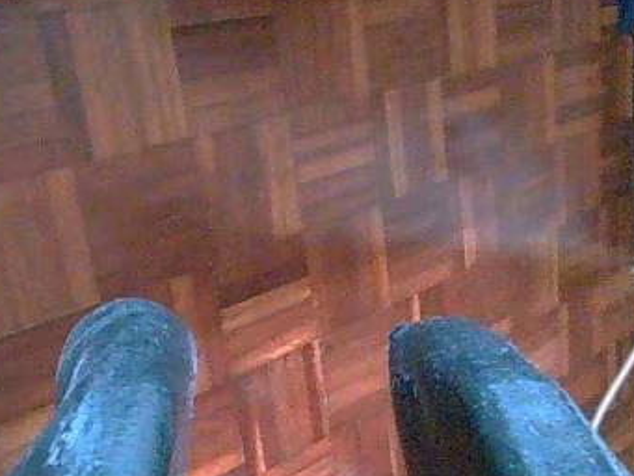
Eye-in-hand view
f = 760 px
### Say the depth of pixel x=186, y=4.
The camera is 65.6 centimeters from pixel x=186, y=4.

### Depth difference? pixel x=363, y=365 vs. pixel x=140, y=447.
Looks like 80.1 centimeters.

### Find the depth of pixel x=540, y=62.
Close to 99.9 centimeters.

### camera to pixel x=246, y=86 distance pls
70.8 centimeters from the camera.

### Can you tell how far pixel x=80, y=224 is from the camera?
About 61.2 centimeters from the camera.

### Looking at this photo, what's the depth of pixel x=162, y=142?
65.7 centimeters or so.

